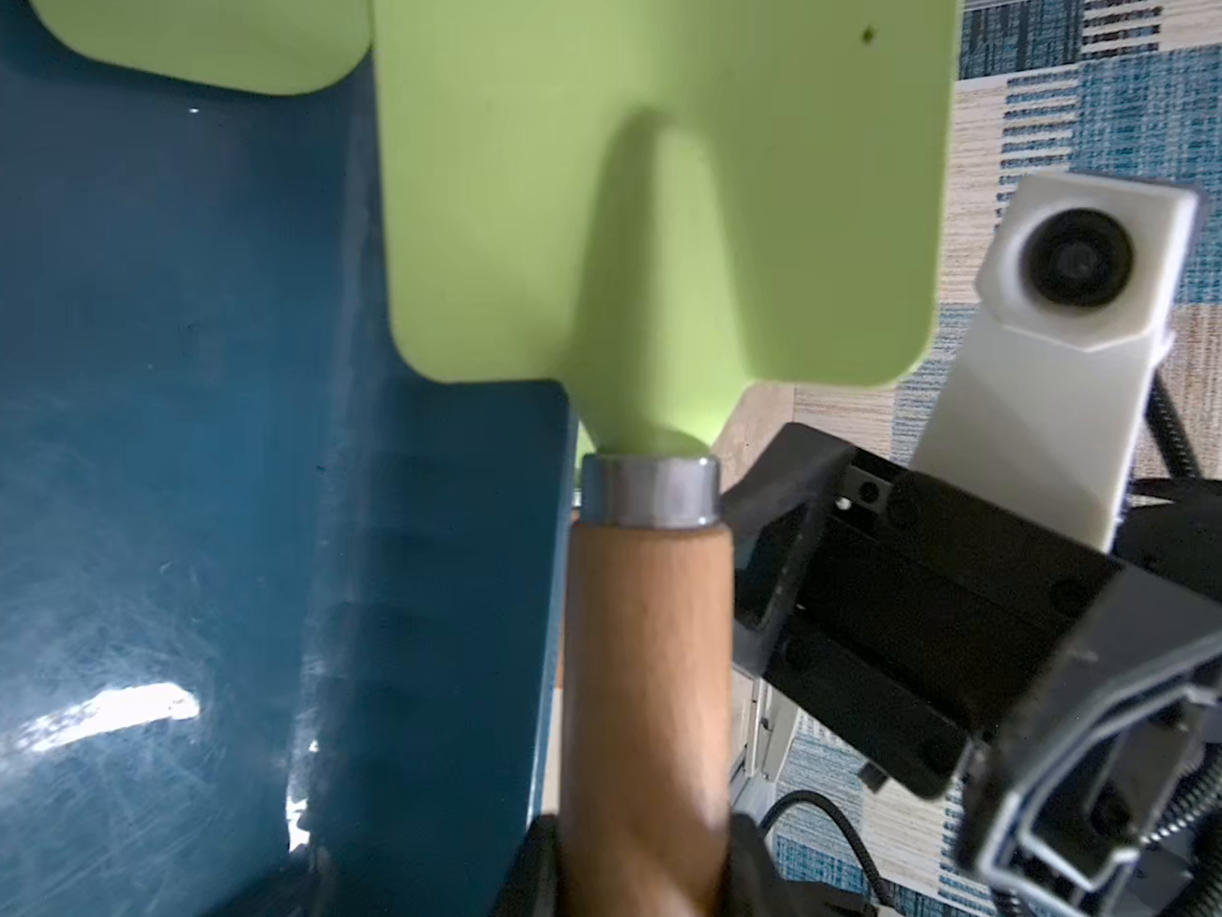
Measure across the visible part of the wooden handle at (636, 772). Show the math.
True size ≈ 2.0 cm
Opposite edges: (561, 771), (726, 774)
Apparent size = √((726 − 561)² + (774 − 771)²) = 165 px
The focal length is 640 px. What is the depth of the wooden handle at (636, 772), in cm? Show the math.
Depth = focal length × true size / apparent size = 640 × 2.0 / 165 = 7.8 cm
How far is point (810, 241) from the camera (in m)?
0.081
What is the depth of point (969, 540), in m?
0.155
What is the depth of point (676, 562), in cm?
7.8
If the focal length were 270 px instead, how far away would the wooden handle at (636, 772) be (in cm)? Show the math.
Depth = focal length × true size / apparent size = 270 × 2.0 / 165 = 3.3 cm
